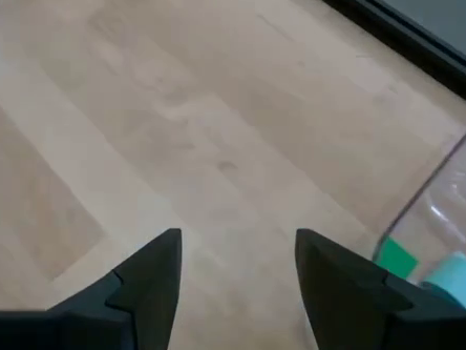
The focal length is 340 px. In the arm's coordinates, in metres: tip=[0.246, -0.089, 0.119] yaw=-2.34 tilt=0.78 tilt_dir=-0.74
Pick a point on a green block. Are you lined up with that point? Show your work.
Green block: pixel (395, 259)
Going straight down, the gripper lands at: (230, 288)
Offset right in the image ~ 0.104 m
Offset up in the image ~ 0.015 m
Image right, in the arm's axes = (cos(yaw), sin(yaw)) = (cos(-2.34), sin(-2.34)) = (-0.696, -0.718)
Image up, in the arm's axes = (-sin(yaw), cos(yaw)) = (0.718, -0.696)
Move = offset right * image right + offset up * image up = 0.104 * (-0.696, -0.718) + 0.015 * (0.718, -0.696) = (-0.062, -0.085) m
New position = tip + move = (0.246, -0.089) + (-0.062, -0.085) = (0.184, -0.174) m
Length of the move = sqrt((-0.062)**2 + (-0.085)**2) = 0.105 m
Lined up (within 0.02 m)? 0.105 >= 0.02, so no
